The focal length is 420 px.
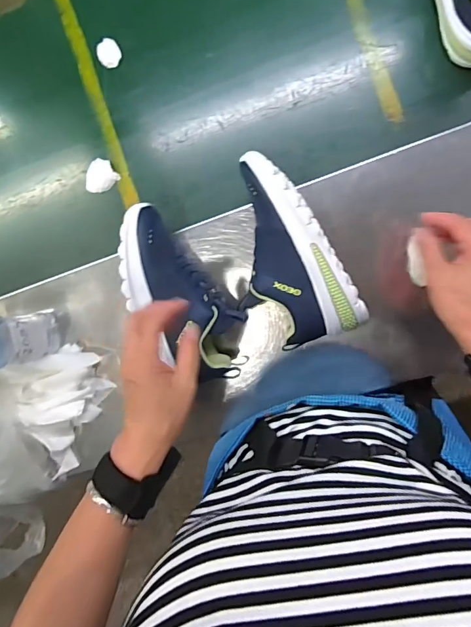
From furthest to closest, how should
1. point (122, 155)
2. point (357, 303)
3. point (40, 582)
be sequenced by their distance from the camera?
point (122, 155), point (357, 303), point (40, 582)

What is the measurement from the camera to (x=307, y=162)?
52.9 centimetres

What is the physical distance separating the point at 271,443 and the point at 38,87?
81.1 cm

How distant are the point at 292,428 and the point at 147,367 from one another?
0.163 m

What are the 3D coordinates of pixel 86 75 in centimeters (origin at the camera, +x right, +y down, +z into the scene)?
(-20.0, -32.0, 54.2)

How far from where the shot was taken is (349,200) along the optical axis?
508 millimetres

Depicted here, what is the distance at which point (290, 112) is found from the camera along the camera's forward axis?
1.696 ft

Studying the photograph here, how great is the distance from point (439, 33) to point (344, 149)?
0.553ft

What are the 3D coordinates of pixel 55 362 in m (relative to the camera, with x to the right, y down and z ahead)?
(-0.237, 0.063, 0.561)

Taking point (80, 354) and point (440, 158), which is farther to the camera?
point (80, 354)

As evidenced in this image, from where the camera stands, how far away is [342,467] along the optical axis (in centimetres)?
33.1

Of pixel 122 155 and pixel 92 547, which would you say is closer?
pixel 92 547

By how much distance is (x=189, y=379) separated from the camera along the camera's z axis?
37.4cm

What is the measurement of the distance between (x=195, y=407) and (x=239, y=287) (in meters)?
0.221

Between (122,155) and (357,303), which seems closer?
(357,303)

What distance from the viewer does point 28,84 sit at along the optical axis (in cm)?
78.8

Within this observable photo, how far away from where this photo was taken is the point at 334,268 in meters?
0.440

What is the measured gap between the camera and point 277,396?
1.896 ft

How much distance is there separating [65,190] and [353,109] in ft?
1.302

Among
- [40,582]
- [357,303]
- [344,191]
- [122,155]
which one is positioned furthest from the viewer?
[122,155]

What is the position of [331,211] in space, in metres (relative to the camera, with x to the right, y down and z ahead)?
(0.117, -0.125, 0.512)

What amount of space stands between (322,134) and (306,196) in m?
0.092

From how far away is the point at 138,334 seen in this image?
36.8cm
